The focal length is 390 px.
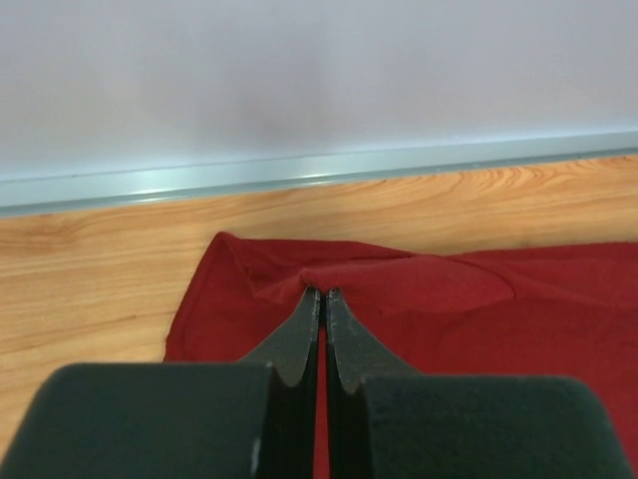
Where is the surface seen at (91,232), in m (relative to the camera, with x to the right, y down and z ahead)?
(-0.191, -0.008, 0.314)

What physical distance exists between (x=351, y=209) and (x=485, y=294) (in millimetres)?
148

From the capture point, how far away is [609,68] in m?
0.333

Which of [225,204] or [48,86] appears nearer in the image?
[48,86]

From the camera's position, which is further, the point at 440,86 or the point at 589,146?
the point at 589,146

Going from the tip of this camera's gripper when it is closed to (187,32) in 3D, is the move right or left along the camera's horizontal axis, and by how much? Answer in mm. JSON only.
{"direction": "left", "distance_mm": 75}

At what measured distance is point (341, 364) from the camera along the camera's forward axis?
7.9cm

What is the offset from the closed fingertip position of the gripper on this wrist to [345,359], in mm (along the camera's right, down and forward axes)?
(5, 4, -66)

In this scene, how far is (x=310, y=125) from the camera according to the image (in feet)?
1.052

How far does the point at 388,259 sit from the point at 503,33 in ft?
0.642

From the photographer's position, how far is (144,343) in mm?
301

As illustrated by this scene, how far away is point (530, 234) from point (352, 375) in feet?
1.291

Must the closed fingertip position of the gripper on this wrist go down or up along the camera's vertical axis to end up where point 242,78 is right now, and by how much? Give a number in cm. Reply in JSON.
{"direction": "up", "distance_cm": 12.8}

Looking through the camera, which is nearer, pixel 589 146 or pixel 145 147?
pixel 145 147

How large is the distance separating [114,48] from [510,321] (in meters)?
0.372

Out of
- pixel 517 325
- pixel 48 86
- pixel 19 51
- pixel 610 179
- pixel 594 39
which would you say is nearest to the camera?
pixel 19 51

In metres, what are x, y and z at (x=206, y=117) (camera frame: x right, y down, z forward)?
(-0.087, -0.092, 0.284)

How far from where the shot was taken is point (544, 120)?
397mm

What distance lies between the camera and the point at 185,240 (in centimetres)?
32.8

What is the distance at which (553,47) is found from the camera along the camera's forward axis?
290 millimetres

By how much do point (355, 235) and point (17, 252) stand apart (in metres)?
0.275

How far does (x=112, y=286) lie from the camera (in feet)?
1.006

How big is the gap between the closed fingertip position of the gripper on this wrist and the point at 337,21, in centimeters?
16.8

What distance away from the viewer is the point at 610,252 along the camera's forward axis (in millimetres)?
401

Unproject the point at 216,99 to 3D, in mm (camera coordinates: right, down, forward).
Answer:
(-75, -99, 267)

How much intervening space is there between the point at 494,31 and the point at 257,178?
217 mm

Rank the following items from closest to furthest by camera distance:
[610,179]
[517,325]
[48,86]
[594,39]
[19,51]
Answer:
[19,51] → [48,86] → [594,39] → [517,325] → [610,179]
